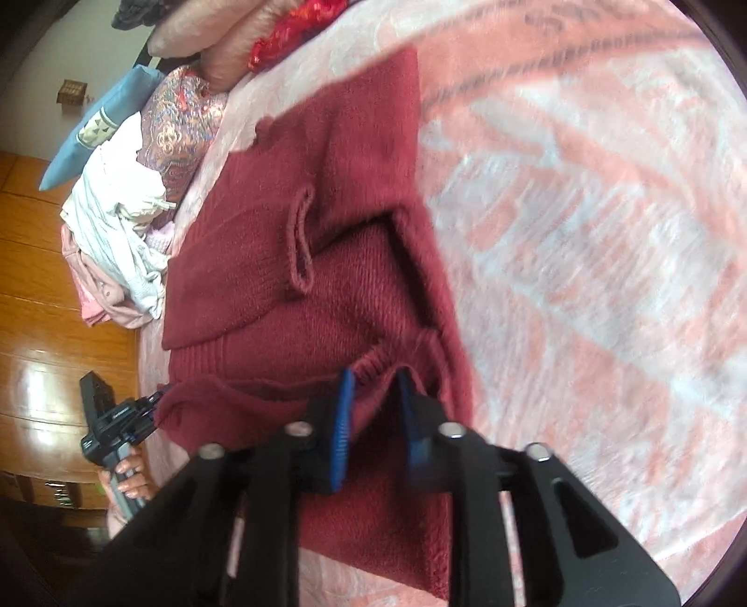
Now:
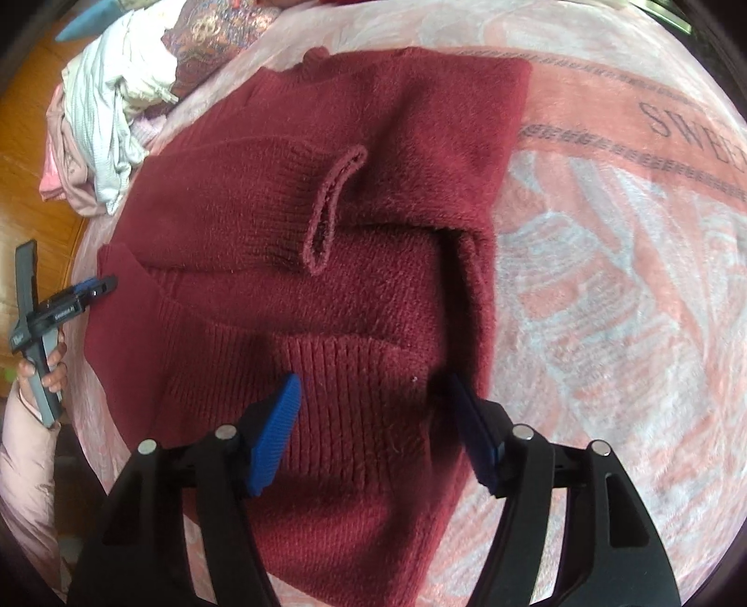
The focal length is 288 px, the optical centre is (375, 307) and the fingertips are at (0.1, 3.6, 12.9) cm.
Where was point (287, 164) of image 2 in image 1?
[268, 220]
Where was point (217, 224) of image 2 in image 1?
[236, 287]
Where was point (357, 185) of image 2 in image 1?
[317, 213]
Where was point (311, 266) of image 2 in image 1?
[302, 286]
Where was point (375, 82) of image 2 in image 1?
[306, 127]
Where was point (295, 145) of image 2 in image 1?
[268, 204]
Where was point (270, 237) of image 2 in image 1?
[272, 279]
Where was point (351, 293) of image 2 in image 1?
[336, 294]
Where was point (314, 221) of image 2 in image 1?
[292, 253]
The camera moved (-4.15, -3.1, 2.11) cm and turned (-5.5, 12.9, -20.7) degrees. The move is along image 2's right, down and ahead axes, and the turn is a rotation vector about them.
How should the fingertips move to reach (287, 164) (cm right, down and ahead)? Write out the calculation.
In image 1: (268, 220)
Lens distortion: significant, but it mostly cancels in the depth
Without the rotation = (268, 220) rotated by (5.5, -12.9, 20.7) degrees = (232, 128)
Disparity in x = 232 − 287 = -55 px
Pixels from centre = 232 − 375 = -143 px
Depth = (focal length × move right − pixels from centre × move ahead) ÷ disparity = (288 × (-4.15) − (-143) × 2.11) ÷ (-55) = (-1195.2 − (-301.73)) ÷ (-55) = -893.47 ÷ (-55) = 16.2 cm
Right of the camera ≈ -5.6 cm
Down from the camera ≈ -9.2 cm
From the fingertips = (right, down, depth) − fingertips = (-5.6, -9.2, 16.2) − (0.1, 3.6, 12.9) = (-5.7, -12.8, 3.3) cm
Is that point where the fingertips would close? no
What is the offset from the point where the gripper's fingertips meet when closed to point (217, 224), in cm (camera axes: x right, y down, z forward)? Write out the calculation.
In image 1: (236, 287)
Lens distortion: too large to triangulate
Depth by eye ≈ 18.8 cm
Right of the camera ≈ -12.0 cm
Down from the camera ≈ -6.3 cm
From the fingertips = (right, down, depth) − fingertips = (-12.0, -6.3, 18.8) − (0.1, 3.6, 12.9) = (-12.1, -9.9, 5.9) cm
Is that point where the fingertips would close? no
